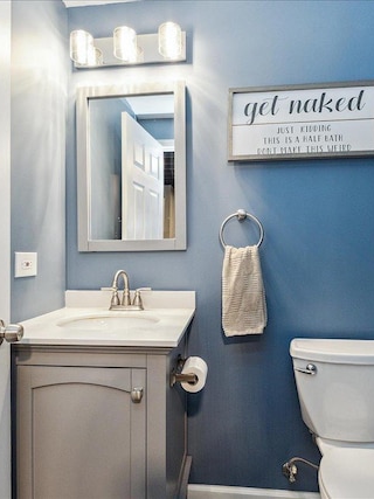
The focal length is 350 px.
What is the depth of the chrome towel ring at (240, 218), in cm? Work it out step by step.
Endpoints: (218, 231), (264, 231)
Actual size ≈ 19.6 cm
Apparent size = 264 − 218 = 46 px
Distance from the camera = focal length × actual size / apparent size = 350 × 19.6 / 46 = 149.1 cm
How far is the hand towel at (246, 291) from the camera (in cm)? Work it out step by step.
Endpoints: (242, 247), (244, 335)
Actual size ≈ 35.9 cm
Apparent size = √((244 − 242)² + (335 − 247)²) = 88 px
Distance from the camera = focal length × actual size / apparent size = 350 × 35.9 / 88 = 142.8 cm
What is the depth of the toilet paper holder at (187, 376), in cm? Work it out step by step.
Endpoints: (190, 357), (190, 384)
Actual size ≈ 8.9 cm
Apparent size = 384 − 357 = 27 px
Distance from the camera = focal length × actual size / apparent size = 350 × 8.9 / 27 = 115.4 cm
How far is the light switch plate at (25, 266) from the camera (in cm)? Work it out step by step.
Endpoints: (25, 251), (25, 277)
Actual size ≈ 9.2 cm
Apparent size = 277 − 251 = 26 px
Distance from the camera = focal length × actual size / apparent size = 350 × 9.2 / 26 = 123.8 cm
